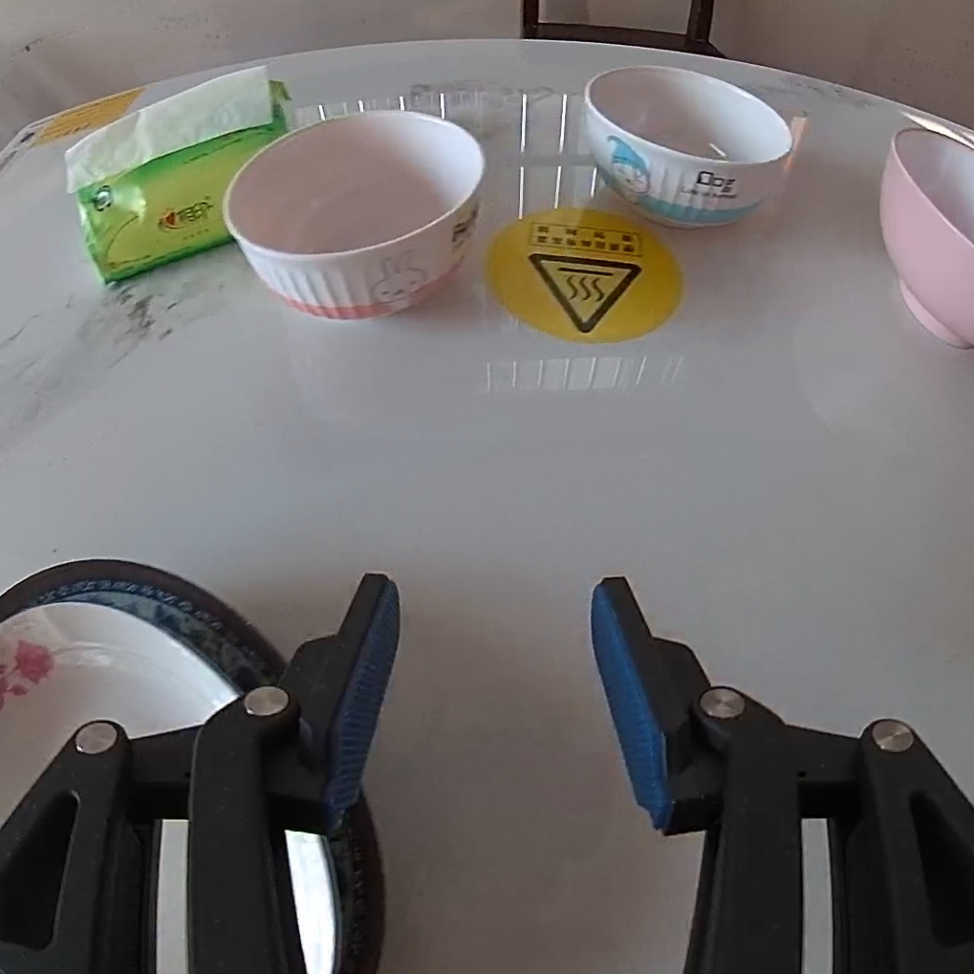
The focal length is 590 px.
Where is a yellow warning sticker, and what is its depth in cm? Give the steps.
Pixel: (579, 274)
Edges: (488, 264), (681, 286)
Apparent span = √((681 − 488)² + (286 − 264)²) = 194 px
True span ≈ 9.7 cm
Distance = focal length × true span ÷ apparent span = 590 × 9.7 ÷ 194 = 29.5 cm
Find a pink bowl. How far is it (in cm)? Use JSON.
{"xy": [945, 197], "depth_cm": 26.1}
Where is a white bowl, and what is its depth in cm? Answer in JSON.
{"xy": [357, 214], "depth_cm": 27.6}
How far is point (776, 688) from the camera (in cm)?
17.7
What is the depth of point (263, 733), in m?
0.070
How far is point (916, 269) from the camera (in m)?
0.233
